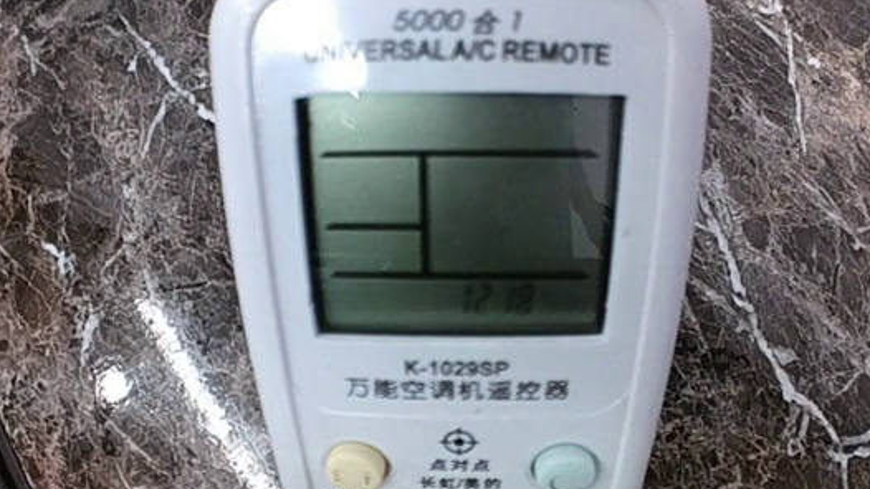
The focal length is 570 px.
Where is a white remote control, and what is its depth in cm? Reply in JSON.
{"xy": [460, 111], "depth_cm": 5.1}
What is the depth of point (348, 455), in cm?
6.2
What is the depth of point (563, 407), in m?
0.060
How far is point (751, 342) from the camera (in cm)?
22.8
